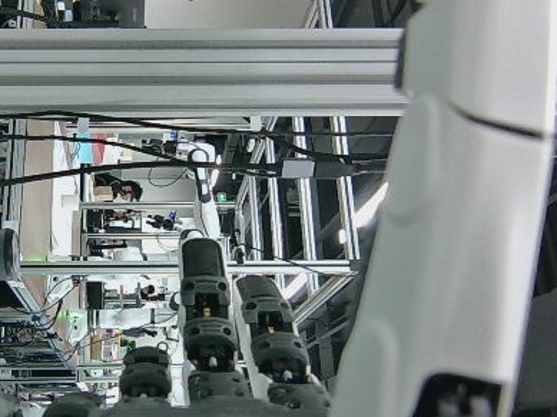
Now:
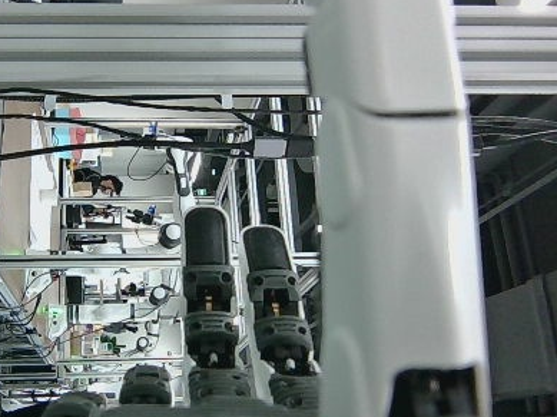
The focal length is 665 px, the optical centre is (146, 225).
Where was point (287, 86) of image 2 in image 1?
[315, 109]
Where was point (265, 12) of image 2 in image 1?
[295, 35]
